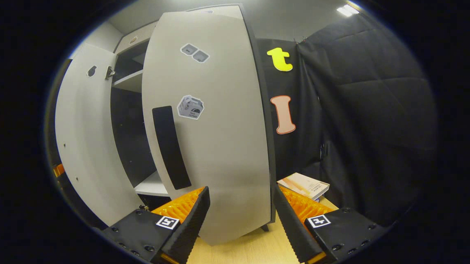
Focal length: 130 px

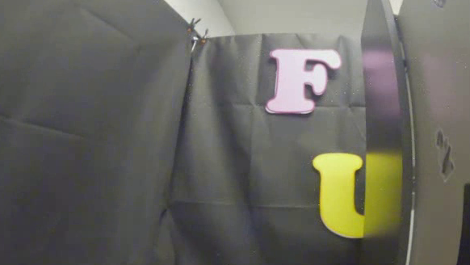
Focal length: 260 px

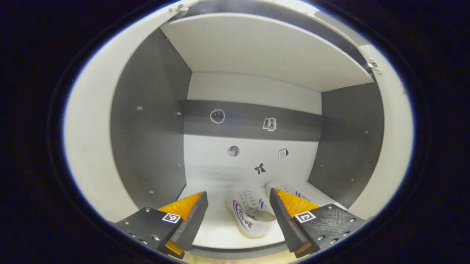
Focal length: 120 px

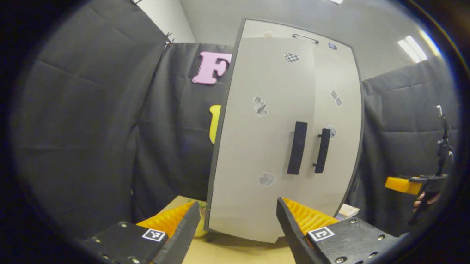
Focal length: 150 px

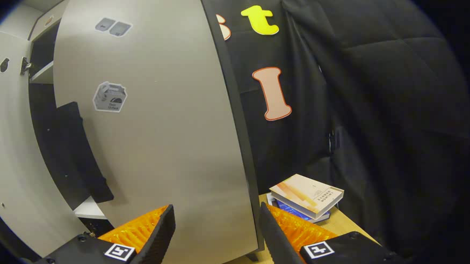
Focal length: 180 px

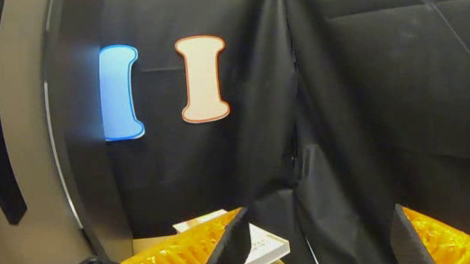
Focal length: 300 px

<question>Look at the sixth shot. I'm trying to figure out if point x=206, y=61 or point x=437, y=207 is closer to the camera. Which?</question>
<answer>point x=437, y=207</answer>
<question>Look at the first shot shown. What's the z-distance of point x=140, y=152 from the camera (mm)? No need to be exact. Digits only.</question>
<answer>457</answer>
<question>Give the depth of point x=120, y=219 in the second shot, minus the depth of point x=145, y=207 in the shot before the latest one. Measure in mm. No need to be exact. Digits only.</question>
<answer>476</answer>
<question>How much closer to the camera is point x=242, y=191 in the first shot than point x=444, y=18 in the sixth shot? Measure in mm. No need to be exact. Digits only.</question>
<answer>116</answer>
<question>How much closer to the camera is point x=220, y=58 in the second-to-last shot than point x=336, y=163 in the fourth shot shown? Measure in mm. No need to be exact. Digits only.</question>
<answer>186</answer>
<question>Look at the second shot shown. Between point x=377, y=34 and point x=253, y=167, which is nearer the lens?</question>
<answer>point x=377, y=34</answer>
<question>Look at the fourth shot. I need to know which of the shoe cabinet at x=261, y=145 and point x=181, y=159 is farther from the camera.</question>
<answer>point x=181, y=159</answer>
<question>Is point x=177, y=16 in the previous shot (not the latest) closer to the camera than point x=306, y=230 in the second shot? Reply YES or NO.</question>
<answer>YES.</answer>
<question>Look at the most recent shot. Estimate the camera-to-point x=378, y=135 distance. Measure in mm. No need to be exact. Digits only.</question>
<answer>657</answer>
